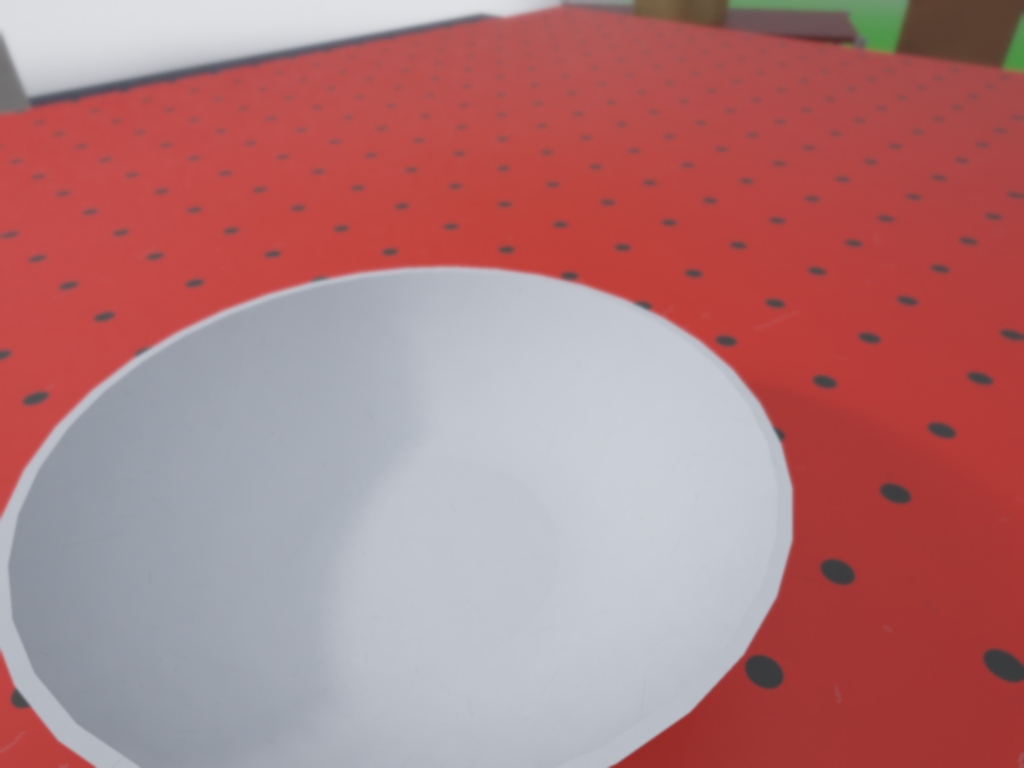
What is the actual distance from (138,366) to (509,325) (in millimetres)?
109

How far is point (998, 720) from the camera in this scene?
0.518 ft

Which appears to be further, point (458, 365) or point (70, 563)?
point (458, 365)

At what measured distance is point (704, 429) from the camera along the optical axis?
0.190 m

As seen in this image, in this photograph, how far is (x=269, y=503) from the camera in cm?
20.5

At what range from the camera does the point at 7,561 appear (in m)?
0.141

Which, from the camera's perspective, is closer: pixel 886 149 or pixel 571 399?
pixel 571 399

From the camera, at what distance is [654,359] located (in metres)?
0.210

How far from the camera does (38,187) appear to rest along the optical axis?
1.385 ft

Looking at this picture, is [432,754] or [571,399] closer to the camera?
[432,754]

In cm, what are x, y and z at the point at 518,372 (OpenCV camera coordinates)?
(0.2, -0.4, 23.4)

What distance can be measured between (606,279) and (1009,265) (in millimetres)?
186

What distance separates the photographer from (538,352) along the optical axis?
23.2cm

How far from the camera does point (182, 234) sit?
1.205ft

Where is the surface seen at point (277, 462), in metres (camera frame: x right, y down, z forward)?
(-0.070, 0.023, 0.214)

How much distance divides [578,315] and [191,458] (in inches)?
4.75

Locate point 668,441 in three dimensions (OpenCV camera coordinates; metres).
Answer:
(0.043, 0.016, 0.199)

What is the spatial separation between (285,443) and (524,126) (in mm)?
361

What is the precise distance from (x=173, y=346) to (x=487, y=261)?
0.166 m

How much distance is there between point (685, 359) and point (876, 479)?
0.243ft

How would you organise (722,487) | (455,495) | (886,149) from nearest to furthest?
(722,487)
(455,495)
(886,149)

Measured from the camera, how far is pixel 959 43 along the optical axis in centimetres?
150.0

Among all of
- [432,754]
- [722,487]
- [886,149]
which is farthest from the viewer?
[886,149]
